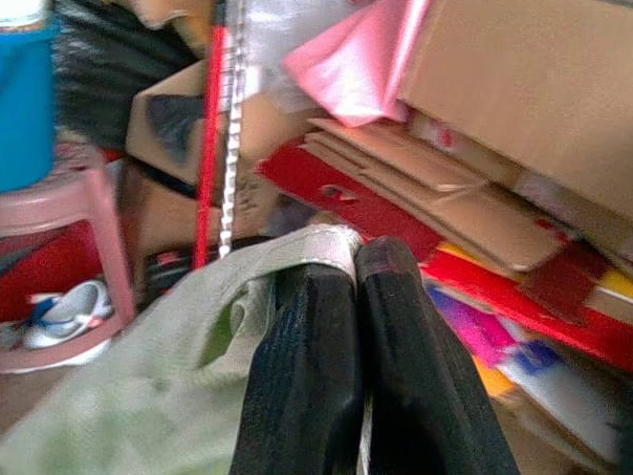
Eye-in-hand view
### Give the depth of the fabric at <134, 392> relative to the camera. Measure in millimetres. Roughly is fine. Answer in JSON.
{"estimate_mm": 110}

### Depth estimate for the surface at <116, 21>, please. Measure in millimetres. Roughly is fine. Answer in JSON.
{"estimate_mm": 798}

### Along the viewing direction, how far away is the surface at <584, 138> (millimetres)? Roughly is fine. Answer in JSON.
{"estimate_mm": 453}

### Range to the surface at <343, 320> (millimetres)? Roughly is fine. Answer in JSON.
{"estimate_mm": 66}

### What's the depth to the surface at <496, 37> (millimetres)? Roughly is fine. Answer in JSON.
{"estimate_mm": 499}

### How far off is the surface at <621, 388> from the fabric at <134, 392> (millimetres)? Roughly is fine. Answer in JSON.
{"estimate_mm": 476}

